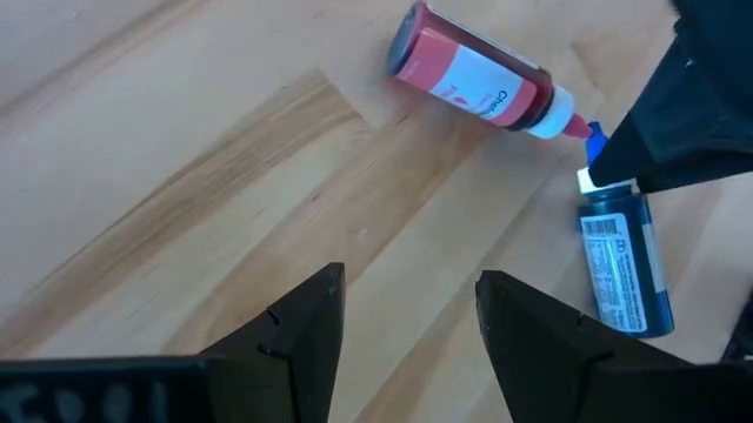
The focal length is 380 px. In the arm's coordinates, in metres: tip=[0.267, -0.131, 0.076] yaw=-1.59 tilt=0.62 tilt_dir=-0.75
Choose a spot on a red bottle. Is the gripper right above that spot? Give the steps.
Red bottle: at (482, 86)
Where the gripper would land: (335, 270)
Error right in the picture: about 0.060 m
Error up in the picture: about 0.085 m
Picture right, in the arm's axes = (cos(yaw), sin(yaw)) = (cos(-1.59), sin(-1.59)) = (-0.019, -1.000)
Picture up, in the arm's axes = (-sin(yaw), cos(yaw)) = (1.000, -0.019)
Move = error right * picture right + error up * picture up = 0.060 * (-0.019, -1.000) + 0.085 * (1.000, -0.019) = (0.084, -0.062) m
Target = tip + move = (0.267, -0.131) + (0.084, -0.062) = (0.351, -0.193) m
Length of the move = sqrt(0.084^2 + (-0.062)^2) = 0.104 m
Lined up (within 0.02 m)? 0.104 >= 0.02, so no
